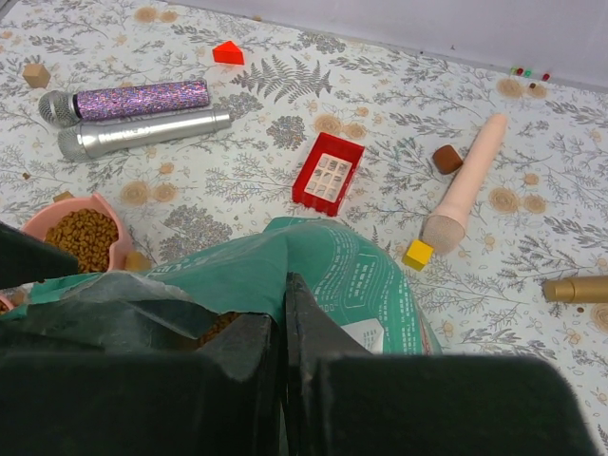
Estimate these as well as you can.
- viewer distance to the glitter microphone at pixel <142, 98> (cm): 57.1
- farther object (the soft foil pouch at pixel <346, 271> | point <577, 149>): point <577, 149>
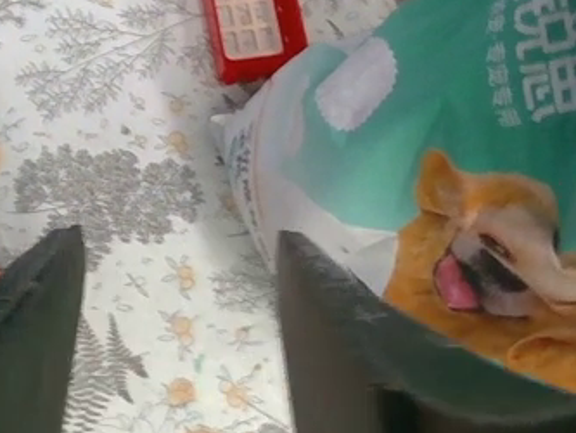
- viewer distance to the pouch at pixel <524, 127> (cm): 26.1
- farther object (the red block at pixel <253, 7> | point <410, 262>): red block at pixel <253, 7>
